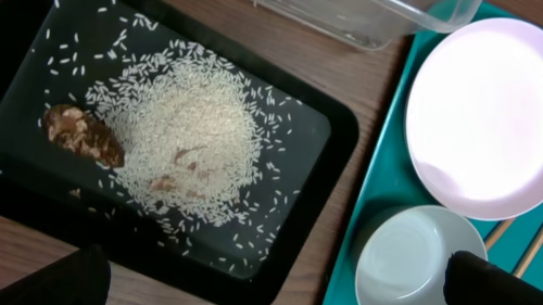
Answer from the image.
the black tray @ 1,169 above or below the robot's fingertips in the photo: above
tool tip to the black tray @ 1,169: 280 mm
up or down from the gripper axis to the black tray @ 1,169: down
